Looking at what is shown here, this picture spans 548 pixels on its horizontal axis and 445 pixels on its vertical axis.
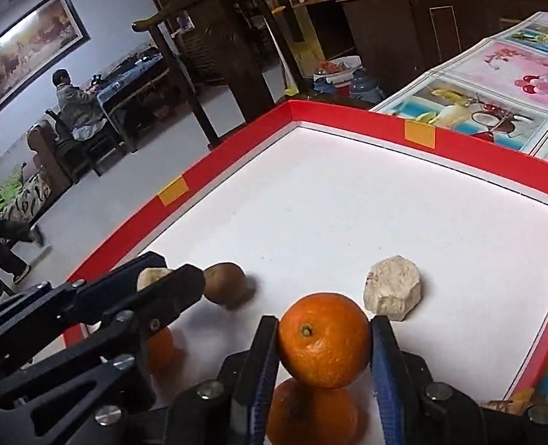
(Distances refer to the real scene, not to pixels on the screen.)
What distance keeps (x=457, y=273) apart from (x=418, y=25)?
1.394 meters

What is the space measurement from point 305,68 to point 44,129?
331.9 centimetres

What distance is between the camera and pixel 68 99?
2878 millimetres

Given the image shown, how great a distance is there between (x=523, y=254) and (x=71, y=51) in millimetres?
5247

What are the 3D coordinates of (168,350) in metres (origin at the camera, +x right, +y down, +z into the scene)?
(-0.057, 0.066, 0.166)

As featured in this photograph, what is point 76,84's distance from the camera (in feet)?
12.864

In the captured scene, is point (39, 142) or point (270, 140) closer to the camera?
point (270, 140)

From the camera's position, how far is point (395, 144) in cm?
23.2

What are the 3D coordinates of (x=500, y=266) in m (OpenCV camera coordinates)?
(0.111, 0.021, 0.142)

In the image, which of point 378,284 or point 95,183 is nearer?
point 378,284

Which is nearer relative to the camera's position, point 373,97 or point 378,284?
point 378,284

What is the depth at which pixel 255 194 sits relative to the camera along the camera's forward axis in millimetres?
254

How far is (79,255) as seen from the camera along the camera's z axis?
87.68 inches

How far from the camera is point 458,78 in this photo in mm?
290

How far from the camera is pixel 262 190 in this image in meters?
0.254

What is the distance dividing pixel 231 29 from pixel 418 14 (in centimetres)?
75.1

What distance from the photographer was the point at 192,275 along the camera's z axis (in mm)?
150

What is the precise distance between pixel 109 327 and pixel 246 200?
15.4cm

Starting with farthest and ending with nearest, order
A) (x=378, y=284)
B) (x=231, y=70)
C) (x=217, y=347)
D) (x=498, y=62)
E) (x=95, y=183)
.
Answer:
(x=95, y=183) → (x=231, y=70) → (x=498, y=62) → (x=217, y=347) → (x=378, y=284)

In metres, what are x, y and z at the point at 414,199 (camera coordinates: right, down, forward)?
(0.084, -0.015, 0.195)

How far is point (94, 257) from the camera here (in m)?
0.234

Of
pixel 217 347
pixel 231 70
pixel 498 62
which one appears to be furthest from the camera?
pixel 231 70

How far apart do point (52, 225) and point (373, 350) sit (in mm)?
3781
